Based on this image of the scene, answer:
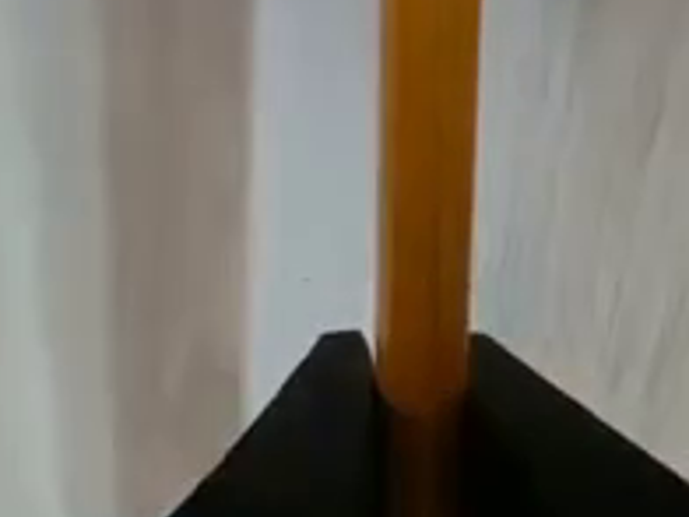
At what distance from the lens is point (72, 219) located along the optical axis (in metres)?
0.217

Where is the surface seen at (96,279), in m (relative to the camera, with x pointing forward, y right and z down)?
(0.225, -0.049, 0.004)

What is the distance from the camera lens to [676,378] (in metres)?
0.209

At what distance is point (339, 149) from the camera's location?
0.634 ft

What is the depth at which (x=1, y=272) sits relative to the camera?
23.0 cm

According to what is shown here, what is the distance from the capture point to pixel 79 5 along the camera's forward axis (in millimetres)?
186

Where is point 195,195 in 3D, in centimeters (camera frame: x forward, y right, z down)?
(20.6, -2.7, -1.2)

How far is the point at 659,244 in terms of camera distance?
0.191 m

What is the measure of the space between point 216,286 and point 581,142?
0.251ft

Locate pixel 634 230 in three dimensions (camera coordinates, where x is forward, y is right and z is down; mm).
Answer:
(190, 48, -5)

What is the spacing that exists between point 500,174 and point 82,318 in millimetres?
95

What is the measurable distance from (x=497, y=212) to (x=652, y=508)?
0.406ft

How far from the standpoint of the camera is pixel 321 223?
0.670ft

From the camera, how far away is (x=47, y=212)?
217 millimetres

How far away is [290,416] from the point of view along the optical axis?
0.287 ft
